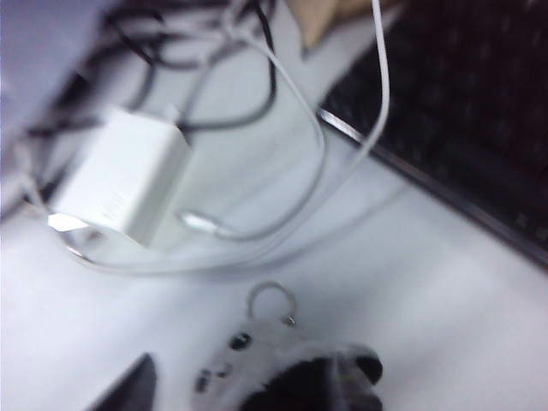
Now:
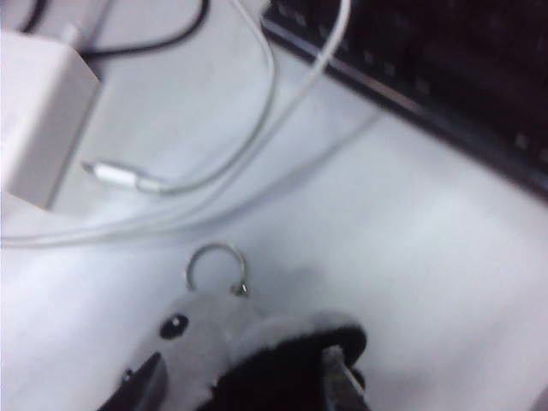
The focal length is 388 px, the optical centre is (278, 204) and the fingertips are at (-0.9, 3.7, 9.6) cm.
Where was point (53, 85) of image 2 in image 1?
[163, 156]
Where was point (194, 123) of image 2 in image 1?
[260, 186]
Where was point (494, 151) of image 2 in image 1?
[500, 227]
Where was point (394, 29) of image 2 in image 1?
[422, 127]
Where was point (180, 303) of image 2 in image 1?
[242, 326]
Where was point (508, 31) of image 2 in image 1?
[512, 134]
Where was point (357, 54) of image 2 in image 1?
[392, 142]
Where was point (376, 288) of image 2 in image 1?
[393, 326]
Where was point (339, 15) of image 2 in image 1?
[381, 112]
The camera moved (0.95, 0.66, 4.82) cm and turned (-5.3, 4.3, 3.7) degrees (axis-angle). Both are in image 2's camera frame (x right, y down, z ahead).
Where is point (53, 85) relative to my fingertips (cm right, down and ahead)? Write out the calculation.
In image 1: (163, 156)
Lens distortion: small
Without the rotation = (163, 156) rotated by (5.3, -4.3, -3.7) degrees = (124, 126)
Disparity in x = 124 − 53 = 71 px
Pixels from centre = 124 − 278 = -154 px
Depth = (focal length × move right − pixels from centre × move ahead) ÷ disparity = (388 × 0.95 − (-154) × 4.82) ÷ 71 = (368.6 − (-742.28)) ÷ 71 = 1110.88 ÷ 71 = 15.6 cm
Right of the camera = (x − centre x) × depth ÷ focal length = (53 − 278) × 15.6 ÷ 388 = -9.0 cm
Down from the camera = (y − centre y) × depth ÷ focal length = (85 − 204) × 15.6 ÷ 388 = -4.8 cm
Offset = (right, down, depth) − fingertips = (-9.0, -4.8, 15.6) − (-0.9, 3.7, 9.6) = (-8.1, -8.5, 6.0) cm
Between the fingers? no
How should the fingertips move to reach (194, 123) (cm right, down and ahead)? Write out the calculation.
In image 1: (260, 186)
Lens distortion: small
Without the rotation = (260, 186) rotated by (5.3, -4.3, -3.7) degrees = (228, 152)
Disparity in x = 228 − 194 = 34 px
Pixels from centre = 228 − 278 = -50 px
Depth = (focal length × move right − pixels from centre × move ahead) ÷ disparity = (388 × 0.95 − (-50) × 4.82) ÷ 34 = (368.6 − (-241)) ÷ 34 = 609.6 ÷ 34 = 17.9 cm
Right of the camera = (x − centre x) × depth ÷ focal length = (194 − 278) × 17.9 ÷ 388 = -3.9 cm
Down from the camera = (y − centre y) × depth ÷ focal length = (123 − 204) × 17.9 ÷ 388 = -3.7 cm
Offset = (right, down, depth) − fingertips = (-3.9, -3.7, 17.9) − (-0.9, 3.7, 9.6) = (-3.0, -7.4, 8.3) cm
Between the fingers? no
